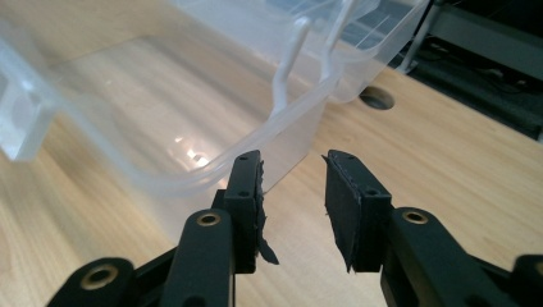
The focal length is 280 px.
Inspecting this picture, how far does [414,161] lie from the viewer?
305 millimetres

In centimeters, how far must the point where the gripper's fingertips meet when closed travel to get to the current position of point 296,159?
16.8

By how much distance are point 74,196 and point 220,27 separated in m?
0.310

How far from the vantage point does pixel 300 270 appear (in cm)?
21.8

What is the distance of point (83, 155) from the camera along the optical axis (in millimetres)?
263

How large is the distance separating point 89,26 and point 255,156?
1.436 feet

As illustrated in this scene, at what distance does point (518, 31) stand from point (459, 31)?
0.722 ft

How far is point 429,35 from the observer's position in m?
1.459

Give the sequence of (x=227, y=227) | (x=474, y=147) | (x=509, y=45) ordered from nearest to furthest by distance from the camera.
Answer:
(x=227, y=227)
(x=474, y=147)
(x=509, y=45)

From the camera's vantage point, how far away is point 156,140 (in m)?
0.283

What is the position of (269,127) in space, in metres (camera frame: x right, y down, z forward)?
(-0.001, -0.016, 0.173)

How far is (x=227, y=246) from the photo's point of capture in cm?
6.1

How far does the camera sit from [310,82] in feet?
1.175

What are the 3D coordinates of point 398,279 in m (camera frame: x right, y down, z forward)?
(0.032, 0.032, 0.069)

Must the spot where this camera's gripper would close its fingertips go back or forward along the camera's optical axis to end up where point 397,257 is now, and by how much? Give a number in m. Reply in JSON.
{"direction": "back", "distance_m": 0.045}

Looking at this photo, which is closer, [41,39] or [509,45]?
[41,39]

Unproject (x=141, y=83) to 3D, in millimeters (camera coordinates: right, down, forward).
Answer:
(-155, -84, 333)

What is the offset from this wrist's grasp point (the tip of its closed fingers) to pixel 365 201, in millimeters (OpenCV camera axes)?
(16, 6, -40)

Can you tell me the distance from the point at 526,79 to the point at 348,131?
1888 mm

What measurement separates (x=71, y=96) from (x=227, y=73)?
0.592ft

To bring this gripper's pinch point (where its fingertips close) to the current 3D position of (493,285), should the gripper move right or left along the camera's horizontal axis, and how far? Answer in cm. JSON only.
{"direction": "right", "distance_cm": 3.1}

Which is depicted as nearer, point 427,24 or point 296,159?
point 296,159

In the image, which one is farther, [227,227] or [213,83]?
[213,83]

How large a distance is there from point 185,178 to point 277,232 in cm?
11.8

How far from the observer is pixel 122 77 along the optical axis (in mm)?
338

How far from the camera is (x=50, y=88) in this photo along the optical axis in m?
0.186

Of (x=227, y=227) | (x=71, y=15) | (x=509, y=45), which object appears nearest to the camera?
(x=227, y=227)
